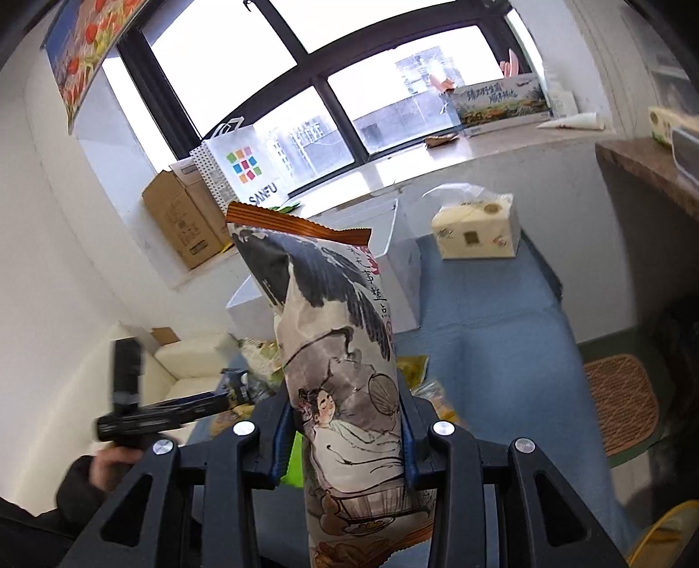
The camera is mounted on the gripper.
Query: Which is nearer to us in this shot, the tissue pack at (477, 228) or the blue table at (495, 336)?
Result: The blue table
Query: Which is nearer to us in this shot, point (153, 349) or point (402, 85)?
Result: Point (402, 85)
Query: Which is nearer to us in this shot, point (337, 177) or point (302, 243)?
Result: Point (302, 243)
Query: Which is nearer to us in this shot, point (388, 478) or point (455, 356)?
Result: Point (388, 478)
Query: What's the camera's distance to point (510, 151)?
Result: 432mm
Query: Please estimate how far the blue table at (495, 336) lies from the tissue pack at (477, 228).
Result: 178mm
